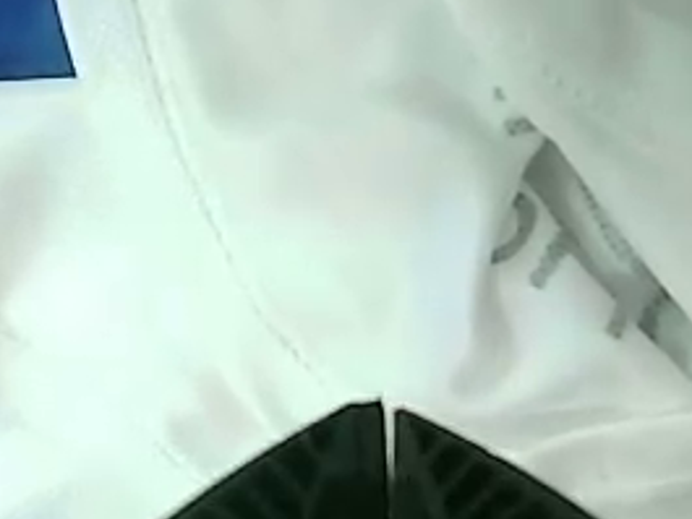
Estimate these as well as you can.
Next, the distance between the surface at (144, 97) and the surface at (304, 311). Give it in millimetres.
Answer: About 42 mm
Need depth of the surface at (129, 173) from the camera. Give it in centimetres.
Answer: About 19.3 cm
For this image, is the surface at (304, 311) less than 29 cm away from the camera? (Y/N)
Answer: Y
